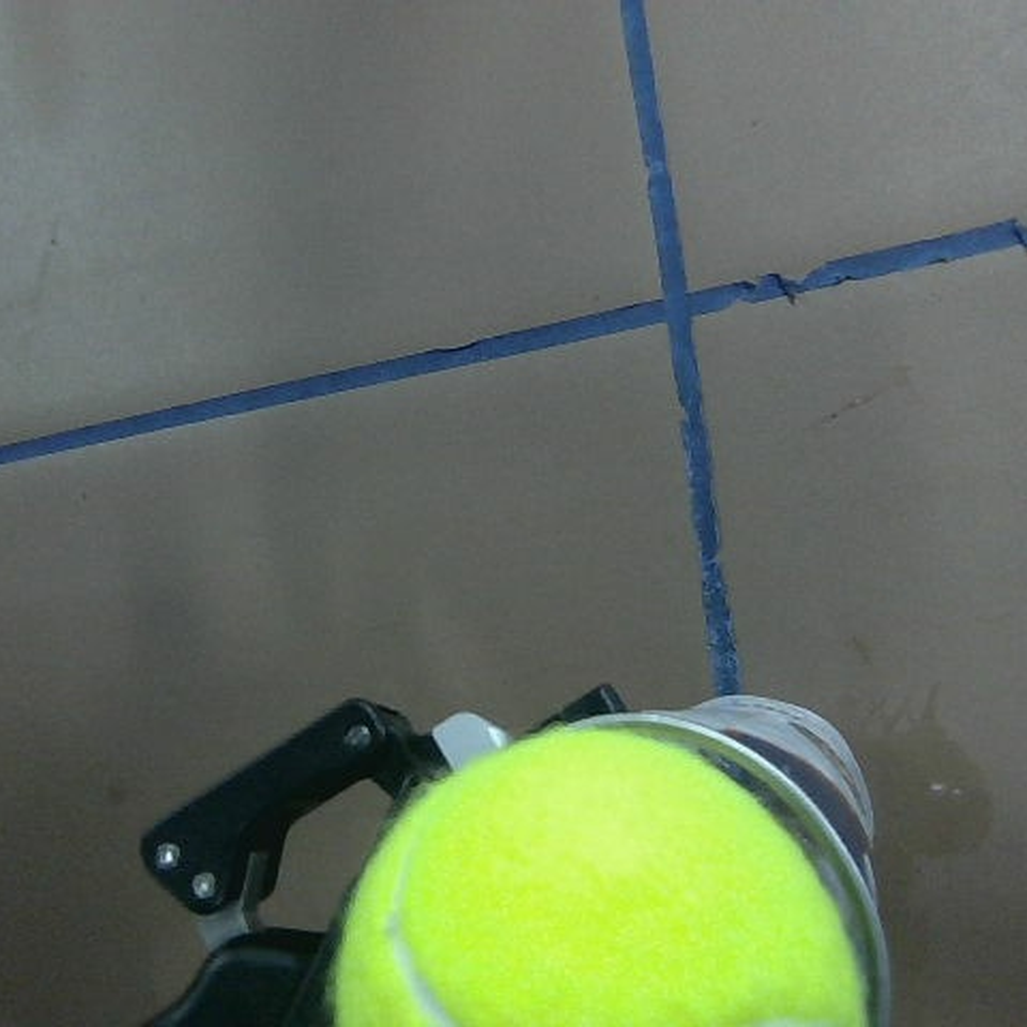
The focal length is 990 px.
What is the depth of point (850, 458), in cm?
37.1
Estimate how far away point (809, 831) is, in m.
0.184
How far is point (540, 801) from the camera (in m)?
0.123
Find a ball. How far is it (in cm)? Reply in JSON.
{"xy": [589, 878], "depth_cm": 11.8}
